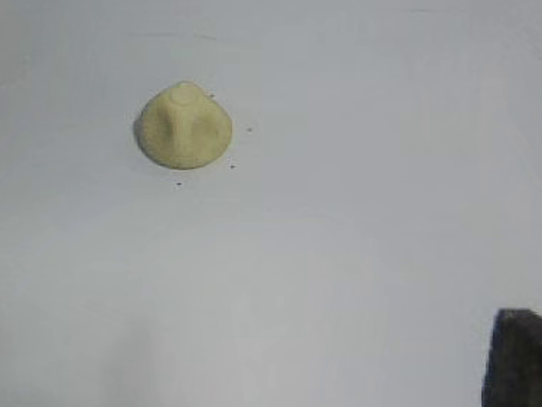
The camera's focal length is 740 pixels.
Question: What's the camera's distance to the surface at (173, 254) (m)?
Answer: 0.431 metres

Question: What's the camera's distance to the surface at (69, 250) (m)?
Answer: 0.432 metres

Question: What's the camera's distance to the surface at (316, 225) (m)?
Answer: 0.448 metres

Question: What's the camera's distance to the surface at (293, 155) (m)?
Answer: 0.483 metres

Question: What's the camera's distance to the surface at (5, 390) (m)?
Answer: 0.377 metres

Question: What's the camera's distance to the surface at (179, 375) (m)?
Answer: 0.385 metres

